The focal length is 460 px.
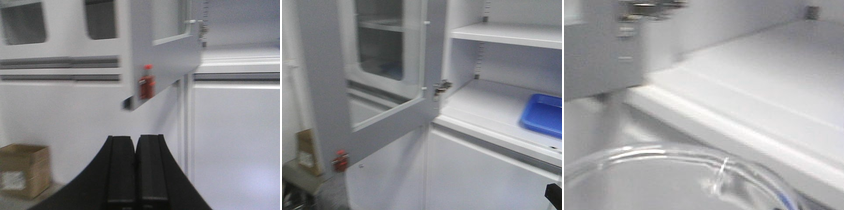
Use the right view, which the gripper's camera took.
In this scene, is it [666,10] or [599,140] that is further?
[599,140]

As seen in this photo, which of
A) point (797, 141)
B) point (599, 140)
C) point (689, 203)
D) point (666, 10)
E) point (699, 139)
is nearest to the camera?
point (689, 203)

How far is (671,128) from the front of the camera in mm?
565

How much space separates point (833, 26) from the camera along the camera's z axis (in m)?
0.843

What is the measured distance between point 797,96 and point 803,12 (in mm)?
364

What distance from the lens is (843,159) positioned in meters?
0.438

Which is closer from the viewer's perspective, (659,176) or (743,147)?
(659,176)

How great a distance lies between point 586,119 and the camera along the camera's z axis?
704mm

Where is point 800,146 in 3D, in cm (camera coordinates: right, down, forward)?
(9.3, 4.1, 46.1)

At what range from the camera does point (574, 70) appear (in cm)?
53.8

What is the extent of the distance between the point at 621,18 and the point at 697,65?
152 millimetres

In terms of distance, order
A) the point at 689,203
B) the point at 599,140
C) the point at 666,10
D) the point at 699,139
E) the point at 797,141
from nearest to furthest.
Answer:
the point at 689,203 → the point at 797,141 → the point at 699,139 → the point at 666,10 → the point at 599,140

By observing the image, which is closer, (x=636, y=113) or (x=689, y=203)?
(x=689, y=203)

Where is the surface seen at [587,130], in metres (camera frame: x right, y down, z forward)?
(-0.181, 0.040, 0.709)

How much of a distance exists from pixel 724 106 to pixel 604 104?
20.3cm

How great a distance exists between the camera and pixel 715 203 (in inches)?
4.48

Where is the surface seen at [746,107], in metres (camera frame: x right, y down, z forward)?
(0.048, 0.003, 0.539)

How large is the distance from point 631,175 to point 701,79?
19.97 inches

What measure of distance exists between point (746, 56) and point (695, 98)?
6.81 inches

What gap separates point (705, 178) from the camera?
0.378 ft

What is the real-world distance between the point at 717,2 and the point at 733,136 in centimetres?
29.8

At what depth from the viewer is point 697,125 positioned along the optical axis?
0.525 metres

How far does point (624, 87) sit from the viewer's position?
592mm
